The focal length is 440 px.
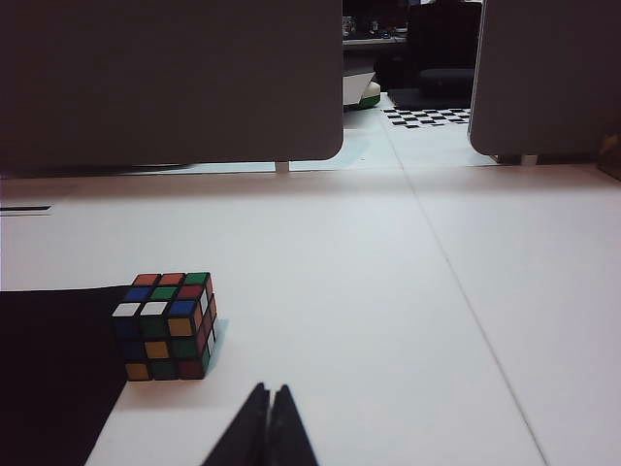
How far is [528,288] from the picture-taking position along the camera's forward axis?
0.42 meters

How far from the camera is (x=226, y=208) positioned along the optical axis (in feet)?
2.00

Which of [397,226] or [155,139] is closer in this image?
[397,226]

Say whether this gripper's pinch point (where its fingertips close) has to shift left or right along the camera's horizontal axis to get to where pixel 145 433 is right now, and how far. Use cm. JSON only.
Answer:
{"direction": "left", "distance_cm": 10.1}

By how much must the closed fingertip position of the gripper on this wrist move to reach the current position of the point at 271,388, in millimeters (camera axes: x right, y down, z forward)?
(-23, 75, 221)

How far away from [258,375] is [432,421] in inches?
4.96

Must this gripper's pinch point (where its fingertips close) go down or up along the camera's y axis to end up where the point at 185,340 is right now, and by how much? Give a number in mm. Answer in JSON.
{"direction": "down", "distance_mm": 39}

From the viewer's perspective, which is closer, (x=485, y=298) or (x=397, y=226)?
(x=485, y=298)

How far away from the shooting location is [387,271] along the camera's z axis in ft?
1.48

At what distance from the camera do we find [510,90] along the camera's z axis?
2.188ft

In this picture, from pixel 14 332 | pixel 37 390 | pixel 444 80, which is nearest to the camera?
pixel 37 390

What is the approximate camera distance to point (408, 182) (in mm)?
683

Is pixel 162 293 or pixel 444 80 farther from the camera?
pixel 444 80

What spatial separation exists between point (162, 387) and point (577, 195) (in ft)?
1.90

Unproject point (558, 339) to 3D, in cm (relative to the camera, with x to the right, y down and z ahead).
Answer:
(19.3, 8.6, 35.3)

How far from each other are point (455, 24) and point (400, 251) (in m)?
2.94

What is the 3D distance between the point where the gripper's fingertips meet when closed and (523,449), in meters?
0.24

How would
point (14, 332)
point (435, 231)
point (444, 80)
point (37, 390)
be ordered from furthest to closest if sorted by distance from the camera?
point (444, 80) > point (435, 231) > point (14, 332) > point (37, 390)

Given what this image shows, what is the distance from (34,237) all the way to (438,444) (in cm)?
51.8

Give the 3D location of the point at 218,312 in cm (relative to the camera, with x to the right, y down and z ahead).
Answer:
(-8.8, 7.3, 39.9)

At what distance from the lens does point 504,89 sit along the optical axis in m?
0.67

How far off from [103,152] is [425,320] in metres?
0.59

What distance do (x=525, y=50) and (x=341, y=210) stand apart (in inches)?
14.00

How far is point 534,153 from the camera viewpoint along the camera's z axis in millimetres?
716

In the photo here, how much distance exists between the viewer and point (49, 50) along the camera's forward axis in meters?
0.64

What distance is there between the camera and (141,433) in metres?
0.29

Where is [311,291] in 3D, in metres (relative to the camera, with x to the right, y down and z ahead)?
(-0.004, 0.058, 0.424)
